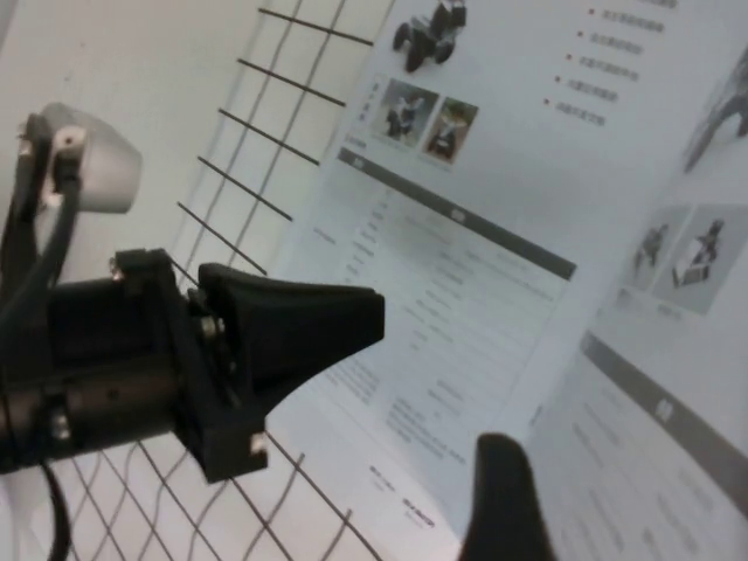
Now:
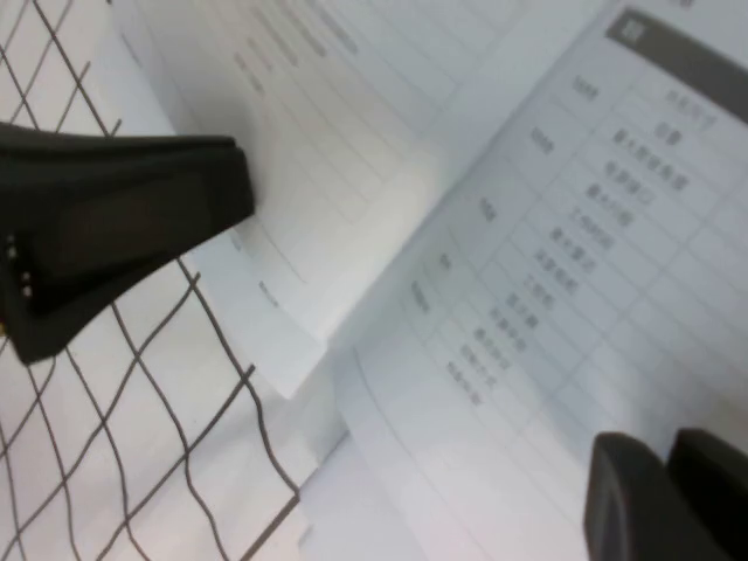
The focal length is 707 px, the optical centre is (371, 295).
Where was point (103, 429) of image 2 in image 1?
out of view
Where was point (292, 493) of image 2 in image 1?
out of view
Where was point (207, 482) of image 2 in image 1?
out of view
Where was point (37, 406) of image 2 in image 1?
out of view
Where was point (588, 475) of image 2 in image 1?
on the gripper
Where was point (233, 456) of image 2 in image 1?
out of view
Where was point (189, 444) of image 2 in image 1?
out of view
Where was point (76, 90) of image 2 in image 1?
hidden
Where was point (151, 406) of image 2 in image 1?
out of view
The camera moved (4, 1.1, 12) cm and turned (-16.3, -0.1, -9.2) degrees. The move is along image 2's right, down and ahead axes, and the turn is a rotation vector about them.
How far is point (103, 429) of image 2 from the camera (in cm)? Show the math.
Match in image 1: out of view, so can't triangulate
Estimated depth ≈ 31.6 cm
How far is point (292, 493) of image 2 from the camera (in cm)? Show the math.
Match in image 1: out of view, so can't triangulate
Estimated depth ≈ 23.4 cm
